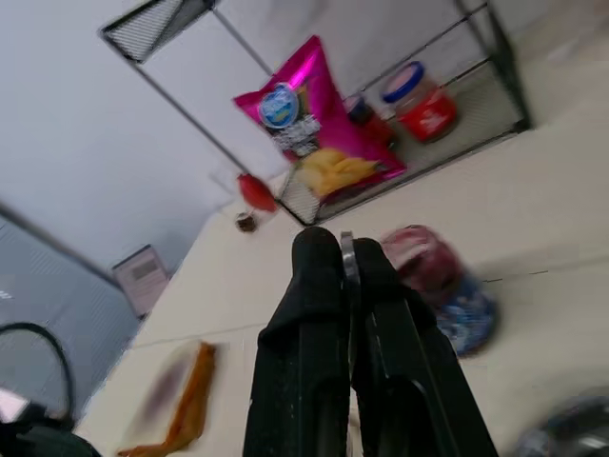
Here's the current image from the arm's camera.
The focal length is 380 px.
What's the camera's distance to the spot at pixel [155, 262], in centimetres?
112.3 centimetres
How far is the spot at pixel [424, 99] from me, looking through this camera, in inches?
16.8 inches
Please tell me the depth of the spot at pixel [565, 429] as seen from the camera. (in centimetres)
17.8 centimetres
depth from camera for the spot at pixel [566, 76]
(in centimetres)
37.1 centimetres
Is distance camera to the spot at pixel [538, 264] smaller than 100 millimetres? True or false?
false
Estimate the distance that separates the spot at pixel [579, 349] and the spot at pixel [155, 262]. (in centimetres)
108.8 centimetres
